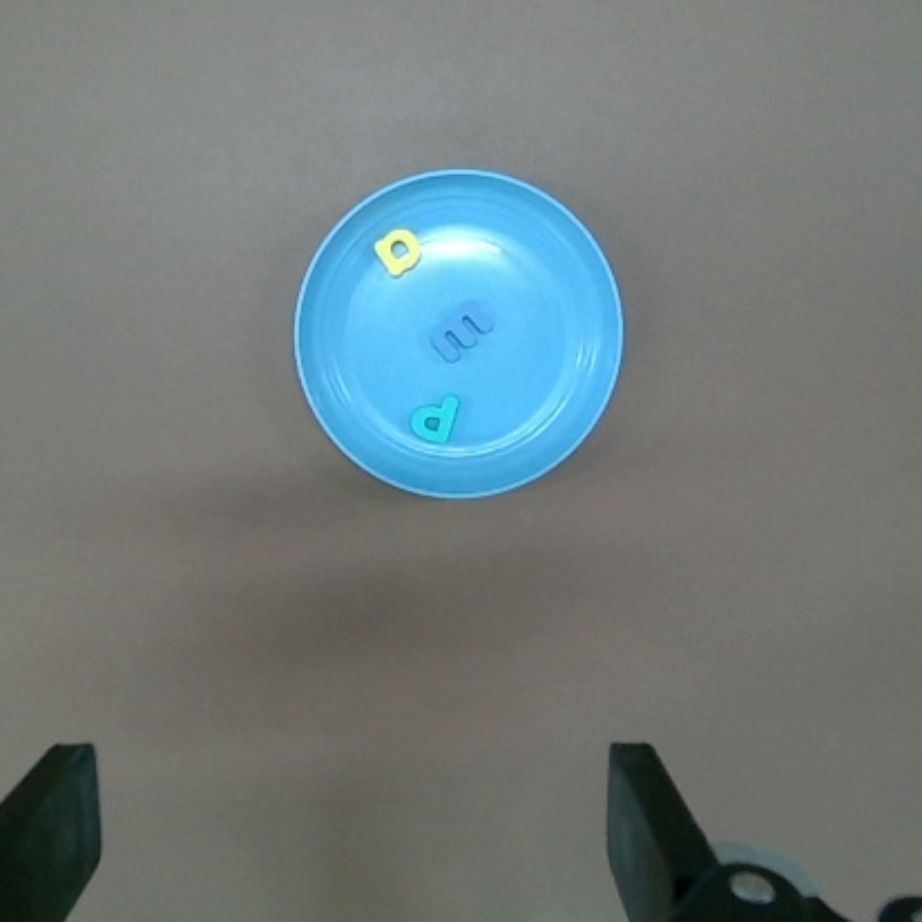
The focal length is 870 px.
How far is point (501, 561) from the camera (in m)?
0.572
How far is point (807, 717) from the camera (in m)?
0.597
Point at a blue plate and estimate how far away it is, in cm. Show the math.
Location: (461, 309)
Endpoints: (295, 333), (621, 333)
Span in the image = 621 - 295 = 326 px
True span ≈ 19.7 cm
Depth = focal length × true span / span in the image = 870 × 19.7 / 326 = 52.6 cm
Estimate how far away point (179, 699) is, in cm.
58.6
